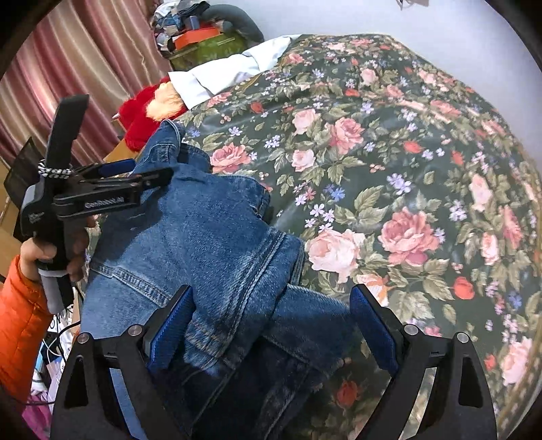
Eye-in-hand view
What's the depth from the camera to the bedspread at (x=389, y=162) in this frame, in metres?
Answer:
0.205
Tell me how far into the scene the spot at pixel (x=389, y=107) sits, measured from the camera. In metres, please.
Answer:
0.223
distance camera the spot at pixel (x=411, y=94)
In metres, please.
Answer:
0.322
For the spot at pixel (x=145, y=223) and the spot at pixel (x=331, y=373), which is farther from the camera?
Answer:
spot at pixel (x=145, y=223)
